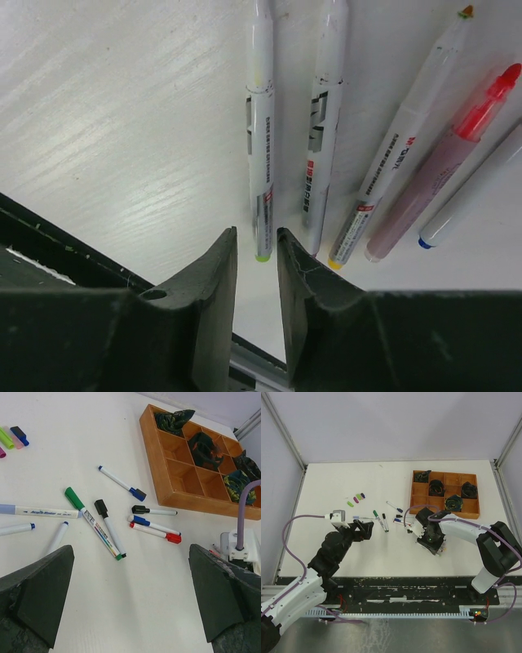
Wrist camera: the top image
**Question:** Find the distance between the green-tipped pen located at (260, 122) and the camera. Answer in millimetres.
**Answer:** around 115 mm

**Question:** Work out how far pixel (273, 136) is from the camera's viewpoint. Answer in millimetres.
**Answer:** around 120 mm

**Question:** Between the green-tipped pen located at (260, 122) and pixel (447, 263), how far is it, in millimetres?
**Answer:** around 141 mm

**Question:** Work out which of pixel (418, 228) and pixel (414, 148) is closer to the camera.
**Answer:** pixel (414, 148)

